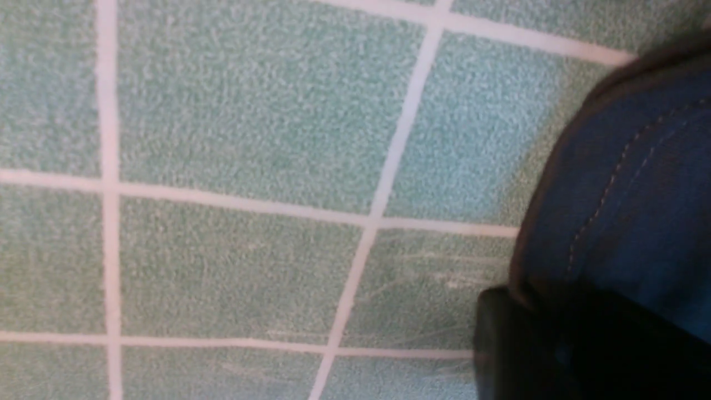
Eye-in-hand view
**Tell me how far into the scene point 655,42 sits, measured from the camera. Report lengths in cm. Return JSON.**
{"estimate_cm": 8.5}

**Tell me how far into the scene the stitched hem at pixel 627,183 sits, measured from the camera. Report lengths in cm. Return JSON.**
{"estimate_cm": 9.8}

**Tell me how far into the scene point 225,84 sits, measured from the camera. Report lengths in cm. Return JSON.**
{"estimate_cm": 7.9}

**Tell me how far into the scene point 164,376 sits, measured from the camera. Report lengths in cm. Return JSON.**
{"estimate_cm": 11.7}

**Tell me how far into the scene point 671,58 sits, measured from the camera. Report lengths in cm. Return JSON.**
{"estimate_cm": 8.5}

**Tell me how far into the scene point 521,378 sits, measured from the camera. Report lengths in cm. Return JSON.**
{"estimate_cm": 7.9}

